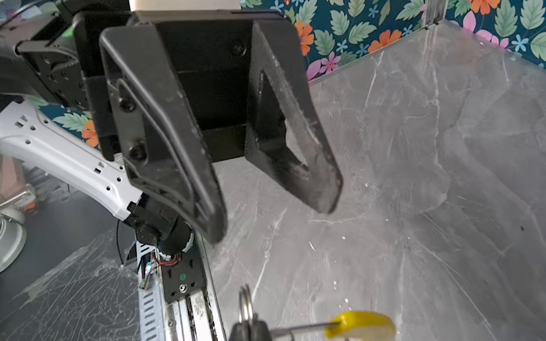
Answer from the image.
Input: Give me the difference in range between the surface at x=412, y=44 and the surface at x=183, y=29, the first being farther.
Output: around 633 mm
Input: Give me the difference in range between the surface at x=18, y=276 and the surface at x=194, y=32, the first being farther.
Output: around 447 mm
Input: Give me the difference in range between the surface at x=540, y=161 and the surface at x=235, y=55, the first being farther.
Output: around 372 mm
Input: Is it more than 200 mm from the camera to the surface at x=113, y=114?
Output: no
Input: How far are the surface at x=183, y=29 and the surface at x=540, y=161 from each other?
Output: around 599 mm
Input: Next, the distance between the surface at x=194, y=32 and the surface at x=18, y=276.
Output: around 704 mm
